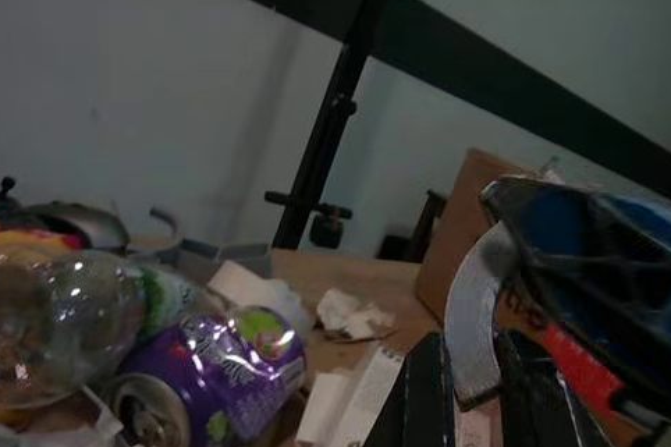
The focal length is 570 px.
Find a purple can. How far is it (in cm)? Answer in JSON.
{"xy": [212, 391], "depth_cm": 25.4}
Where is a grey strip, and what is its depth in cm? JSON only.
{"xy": [475, 316], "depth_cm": 10.4}
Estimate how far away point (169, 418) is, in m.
0.242
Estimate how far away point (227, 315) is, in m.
0.300
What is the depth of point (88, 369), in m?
0.237
